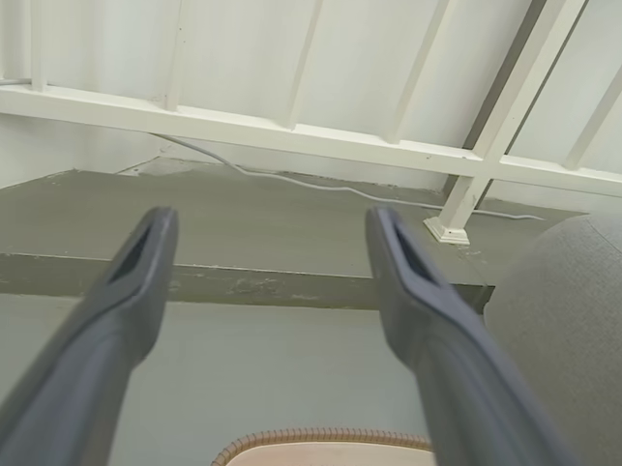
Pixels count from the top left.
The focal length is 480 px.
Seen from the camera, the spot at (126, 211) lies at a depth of 78.3 centimeters.
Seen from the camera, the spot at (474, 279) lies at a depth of 92.1 centimeters.
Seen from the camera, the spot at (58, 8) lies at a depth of 64.2 centimeters.
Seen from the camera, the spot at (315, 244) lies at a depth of 86.9 centimeters.
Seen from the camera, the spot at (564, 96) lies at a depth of 112.1 centimeters.
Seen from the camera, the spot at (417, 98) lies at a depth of 81.1 centimeters.
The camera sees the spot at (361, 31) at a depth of 99.1 centimeters.
